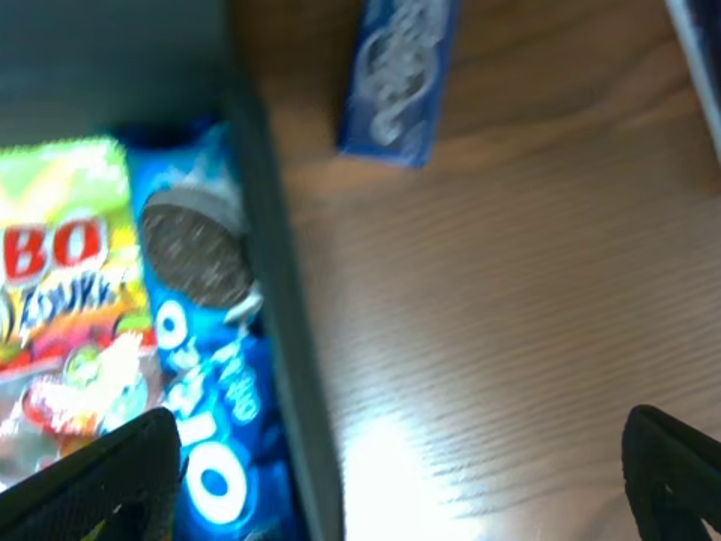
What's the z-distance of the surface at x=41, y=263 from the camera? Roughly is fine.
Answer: 20 centimetres
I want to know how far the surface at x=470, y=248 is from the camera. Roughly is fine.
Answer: 23 centimetres
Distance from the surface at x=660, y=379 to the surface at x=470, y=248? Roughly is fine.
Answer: 12 centimetres
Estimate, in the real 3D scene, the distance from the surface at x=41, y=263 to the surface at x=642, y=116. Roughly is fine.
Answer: 27 centimetres
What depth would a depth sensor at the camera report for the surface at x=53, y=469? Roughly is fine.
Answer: 8 centimetres
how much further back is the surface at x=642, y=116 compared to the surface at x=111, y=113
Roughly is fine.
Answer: 6 centimetres
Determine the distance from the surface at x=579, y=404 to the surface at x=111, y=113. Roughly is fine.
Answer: 24 centimetres
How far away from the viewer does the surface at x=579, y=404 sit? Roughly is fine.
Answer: 24 centimetres
